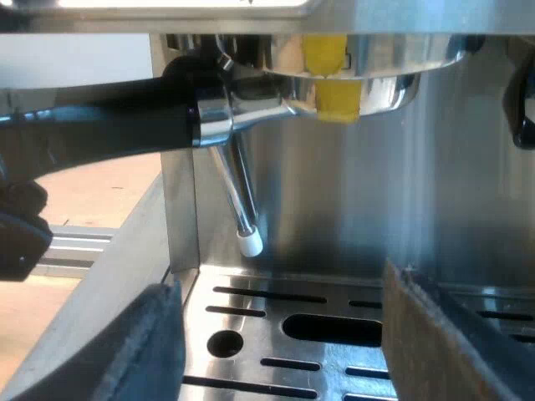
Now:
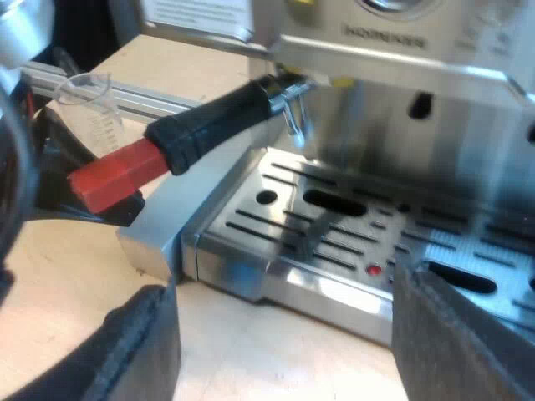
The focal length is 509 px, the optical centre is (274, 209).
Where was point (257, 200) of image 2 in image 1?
[212, 353]
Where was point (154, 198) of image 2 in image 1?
[16, 389]
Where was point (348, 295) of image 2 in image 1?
out of view
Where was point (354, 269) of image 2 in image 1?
out of view
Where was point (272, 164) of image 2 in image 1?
[215, 288]
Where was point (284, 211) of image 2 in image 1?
[264, 361]
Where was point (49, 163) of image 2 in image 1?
out of view
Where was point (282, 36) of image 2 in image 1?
out of view
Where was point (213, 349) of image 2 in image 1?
out of view
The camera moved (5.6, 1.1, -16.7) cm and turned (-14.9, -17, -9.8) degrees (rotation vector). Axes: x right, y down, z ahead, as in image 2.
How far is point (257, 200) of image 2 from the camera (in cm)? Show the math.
Match in image 1: (212, 353)
Lens distortion: small
Without the rotation = (212, 353) rotated by (14.9, 17, 9.8) degrees = (352, 218)
Parallax in x = 352 - 257 = 95 px
Pixels from centre = 352 - 274 = 78 px
Depth = (focal length · move right - pixels from centre · move ahead) / parallax = (509 · 5.6 - 78 · (-16.7)) / 95 = (2850.4 - (-1302.6)) / 95 = 4153 / 95 = 43.7 cm
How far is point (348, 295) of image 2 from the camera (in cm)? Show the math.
Match in image 1: out of view, so can't triangulate
Depth by eye ≈ 36.6 cm
